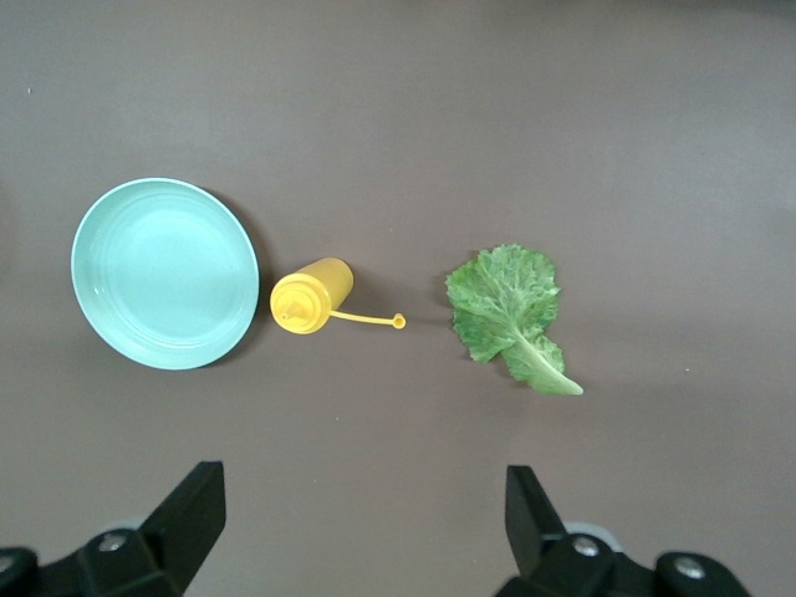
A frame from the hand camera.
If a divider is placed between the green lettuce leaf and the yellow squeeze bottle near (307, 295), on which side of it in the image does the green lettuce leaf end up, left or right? right
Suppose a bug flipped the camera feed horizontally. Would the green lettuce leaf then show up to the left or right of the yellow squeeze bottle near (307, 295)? left
